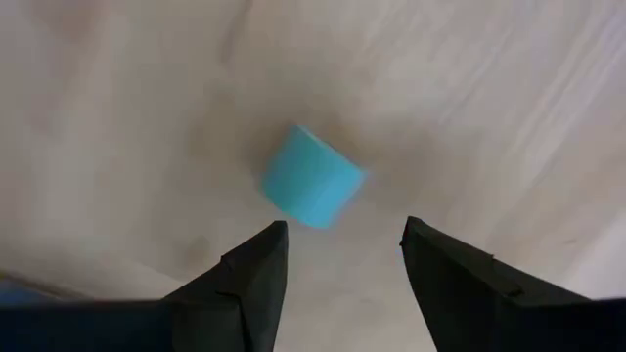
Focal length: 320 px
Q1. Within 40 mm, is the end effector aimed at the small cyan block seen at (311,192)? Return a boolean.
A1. True

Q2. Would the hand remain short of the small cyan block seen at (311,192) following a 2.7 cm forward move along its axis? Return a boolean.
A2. False

